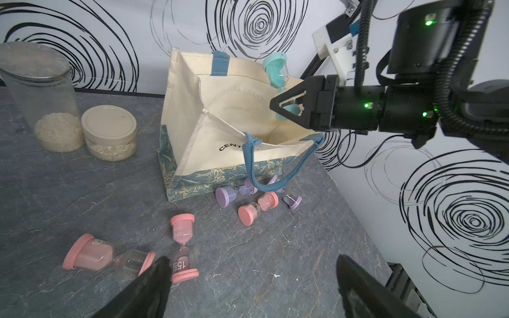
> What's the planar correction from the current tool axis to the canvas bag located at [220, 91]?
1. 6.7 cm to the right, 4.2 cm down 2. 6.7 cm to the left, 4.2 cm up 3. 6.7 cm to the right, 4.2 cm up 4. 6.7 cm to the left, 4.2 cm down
2.
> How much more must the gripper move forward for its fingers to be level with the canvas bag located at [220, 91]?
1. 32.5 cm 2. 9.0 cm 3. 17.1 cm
1.
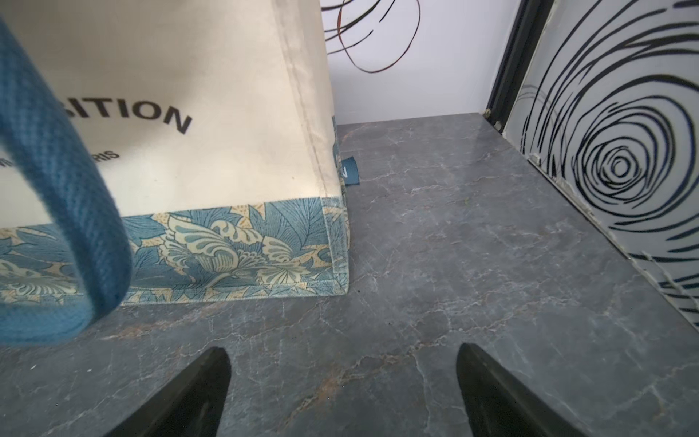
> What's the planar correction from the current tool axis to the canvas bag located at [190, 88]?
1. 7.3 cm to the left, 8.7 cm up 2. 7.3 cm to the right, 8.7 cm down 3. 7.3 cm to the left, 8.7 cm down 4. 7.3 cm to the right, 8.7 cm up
1.
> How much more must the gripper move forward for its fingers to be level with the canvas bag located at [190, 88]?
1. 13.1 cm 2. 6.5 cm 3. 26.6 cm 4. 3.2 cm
2.
